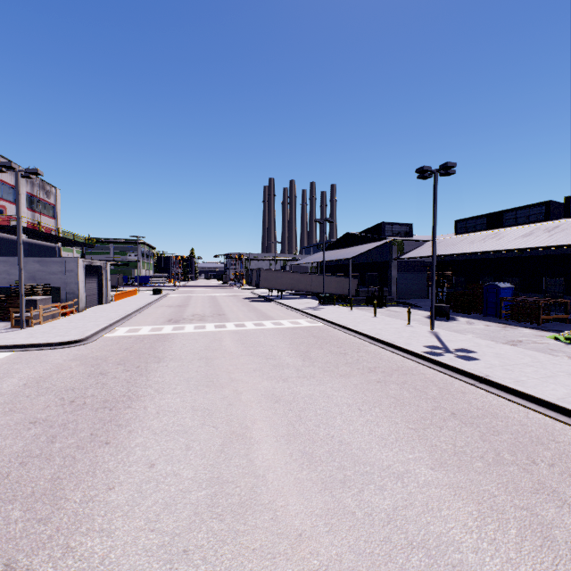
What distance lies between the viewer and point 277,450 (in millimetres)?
6094

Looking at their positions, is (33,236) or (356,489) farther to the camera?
(33,236)

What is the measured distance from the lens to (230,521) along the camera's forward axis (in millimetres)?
4336

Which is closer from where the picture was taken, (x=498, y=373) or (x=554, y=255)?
(x=498, y=373)

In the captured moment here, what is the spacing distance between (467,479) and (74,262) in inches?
1192

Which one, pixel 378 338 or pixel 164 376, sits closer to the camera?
pixel 164 376

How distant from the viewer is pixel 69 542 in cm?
400

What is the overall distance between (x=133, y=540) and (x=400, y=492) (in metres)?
4.21

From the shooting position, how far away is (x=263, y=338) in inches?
655

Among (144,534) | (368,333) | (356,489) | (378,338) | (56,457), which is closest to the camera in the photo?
(144,534)

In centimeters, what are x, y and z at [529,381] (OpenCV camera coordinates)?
(797, 313, 933)

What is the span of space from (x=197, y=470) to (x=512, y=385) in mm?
9409

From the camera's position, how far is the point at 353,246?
144 ft

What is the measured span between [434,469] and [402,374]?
18.0ft

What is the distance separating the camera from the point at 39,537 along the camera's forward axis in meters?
4.07

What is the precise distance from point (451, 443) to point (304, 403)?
3692 mm

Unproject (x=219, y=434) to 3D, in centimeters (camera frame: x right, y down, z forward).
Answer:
(-156, 349, 670)

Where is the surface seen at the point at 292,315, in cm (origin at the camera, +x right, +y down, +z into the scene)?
(61, 272, 2602)

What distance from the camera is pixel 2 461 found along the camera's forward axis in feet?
18.7

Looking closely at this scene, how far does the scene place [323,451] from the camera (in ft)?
19.9

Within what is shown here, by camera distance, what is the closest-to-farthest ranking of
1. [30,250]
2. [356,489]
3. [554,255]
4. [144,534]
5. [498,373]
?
[144,534], [356,489], [498,373], [554,255], [30,250]

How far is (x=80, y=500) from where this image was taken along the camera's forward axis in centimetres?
474

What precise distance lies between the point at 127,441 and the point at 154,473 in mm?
1503
